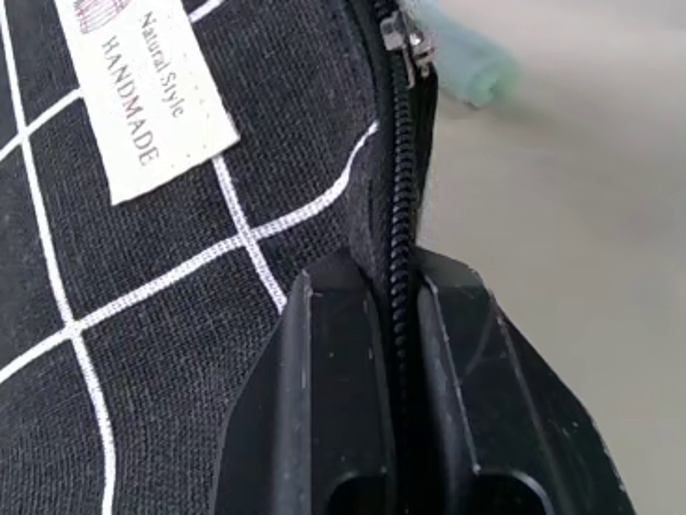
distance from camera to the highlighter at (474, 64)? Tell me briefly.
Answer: The distance from the camera to the highlighter at (474, 64) is 10.2 in.
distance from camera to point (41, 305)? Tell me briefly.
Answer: The distance from the camera to point (41, 305) is 5.4 in.
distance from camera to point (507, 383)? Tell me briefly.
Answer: The distance from the camera to point (507, 383) is 2.7 in.
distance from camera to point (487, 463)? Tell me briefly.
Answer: The distance from the camera to point (487, 463) is 2.4 in.
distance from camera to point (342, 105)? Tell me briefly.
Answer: The distance from the camera to point (342, 105) is 4.3 in.
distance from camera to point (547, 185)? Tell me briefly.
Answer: The distance from the camera to point (547, 185) is 8.8 in.
